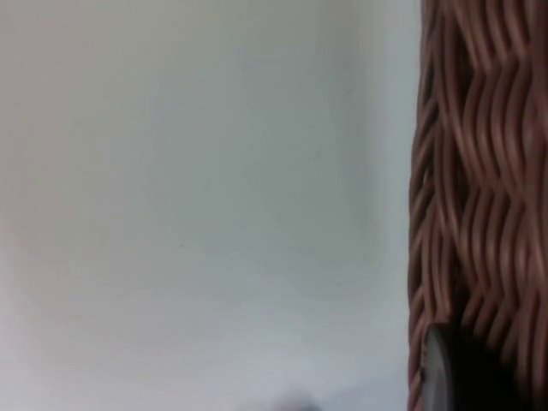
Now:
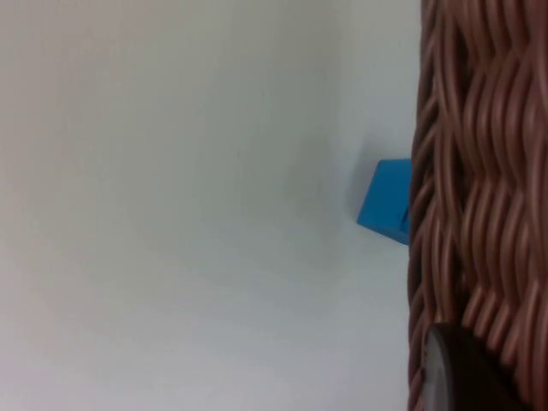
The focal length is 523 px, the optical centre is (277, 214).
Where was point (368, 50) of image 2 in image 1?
[201, 322]
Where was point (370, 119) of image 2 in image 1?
[231, 389]
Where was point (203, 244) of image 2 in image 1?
out of view
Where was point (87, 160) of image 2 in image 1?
out of view
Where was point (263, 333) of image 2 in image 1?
out of view
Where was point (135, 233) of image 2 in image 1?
out of view
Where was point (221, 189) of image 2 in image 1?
out of view
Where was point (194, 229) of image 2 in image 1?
out of view
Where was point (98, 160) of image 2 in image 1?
out of view
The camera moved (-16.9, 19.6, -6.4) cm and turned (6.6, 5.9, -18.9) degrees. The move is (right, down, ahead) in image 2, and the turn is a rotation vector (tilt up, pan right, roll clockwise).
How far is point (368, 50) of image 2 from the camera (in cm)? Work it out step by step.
Same point in image 1: (201, 322)
Lens distortion: small
With the camera's turn undone = (201, 322) rotated by (-6.6, -5.9, 18.9) degrees = (100, 347)
Parallax in y = 347 - 50 = 297 px
Pixels from centre = 347 - 214 = 133 px
Depth = (focal length * move down - pixels from centre * move ahead) / parallax = (523 * 19.6 - 133 * (-6.4)) / 297 = (10250.8 - (-851.2)) / 297 = 11102 / 297 = 37.4 cm
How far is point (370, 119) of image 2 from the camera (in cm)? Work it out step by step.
Same point in image 1: (231, 389)
Lens distortion: small
With the camera's turn undone = (231, 389) rotated by (-6.6, -5.9, 18.9) degrees = (105, 427)
Parallax in y = 427 - 119 = 308 px
Pixels from centre = 427 - 214 = 213 px
Depth = (focal length * move down - pixels from centre * move ahead) / parallax = (523 * 19.6 - 213 * (-6.4)) / 308 = (10250.8 - (-1363.2)) / 308 = 11614 / 308 = 37.7 cm
